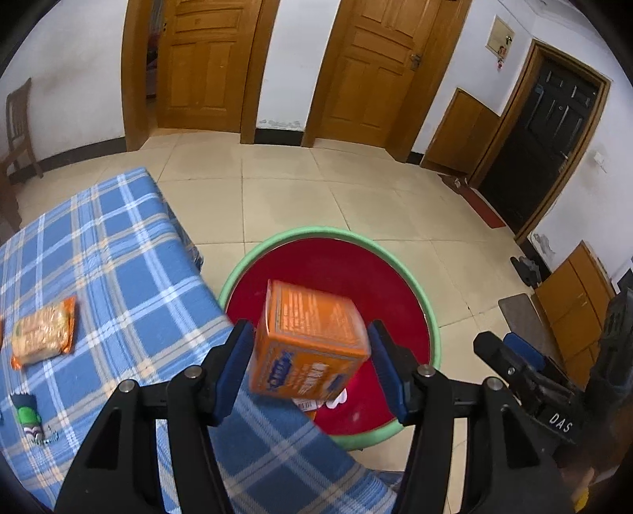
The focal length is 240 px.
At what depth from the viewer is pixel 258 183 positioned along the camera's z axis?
1.26m

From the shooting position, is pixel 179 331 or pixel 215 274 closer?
pixel 179 331

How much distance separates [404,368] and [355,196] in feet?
4.52

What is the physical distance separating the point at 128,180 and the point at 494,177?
9.494ft

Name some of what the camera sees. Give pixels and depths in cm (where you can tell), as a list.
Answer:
- snack packet [41,336]
- orange carton [309,344]: 9.7 cm
- blue plaid table [118,276]: 17.4 cm
- small green toy [27,415]

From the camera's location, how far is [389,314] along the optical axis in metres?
0.32

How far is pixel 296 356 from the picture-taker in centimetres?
9.9

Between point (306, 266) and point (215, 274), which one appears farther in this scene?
point (215, 274)

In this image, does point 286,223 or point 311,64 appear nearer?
point 286,223

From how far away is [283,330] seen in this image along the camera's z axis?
0.325 ft

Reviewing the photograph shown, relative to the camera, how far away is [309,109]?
1.46m

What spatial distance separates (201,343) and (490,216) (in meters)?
2.48

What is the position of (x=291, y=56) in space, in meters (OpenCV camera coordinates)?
(-0.138, -1.278, 1.110)

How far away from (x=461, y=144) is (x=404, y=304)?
92.95 inches

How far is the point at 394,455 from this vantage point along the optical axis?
526mm

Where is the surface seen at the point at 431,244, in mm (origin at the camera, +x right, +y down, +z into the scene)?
(669, -99, 1262)

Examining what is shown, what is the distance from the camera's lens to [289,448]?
0.13 metres

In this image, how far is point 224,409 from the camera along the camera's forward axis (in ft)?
0.21
